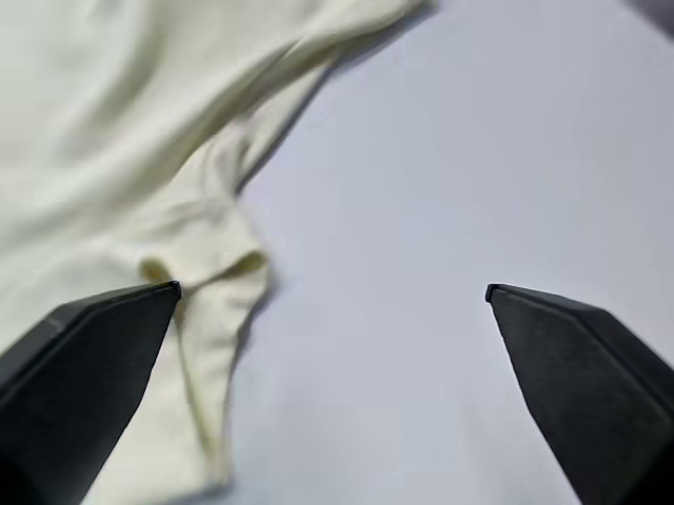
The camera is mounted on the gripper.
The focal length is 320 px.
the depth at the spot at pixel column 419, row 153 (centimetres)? 18.9
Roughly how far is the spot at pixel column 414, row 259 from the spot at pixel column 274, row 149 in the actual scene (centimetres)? 9.7
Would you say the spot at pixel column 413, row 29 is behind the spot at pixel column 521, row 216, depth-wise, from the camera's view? Yep.
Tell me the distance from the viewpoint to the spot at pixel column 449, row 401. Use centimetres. 14.7
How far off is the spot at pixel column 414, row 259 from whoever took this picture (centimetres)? 16.9
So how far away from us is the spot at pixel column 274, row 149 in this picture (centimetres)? 17.5
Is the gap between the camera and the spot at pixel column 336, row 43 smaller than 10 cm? Nope.
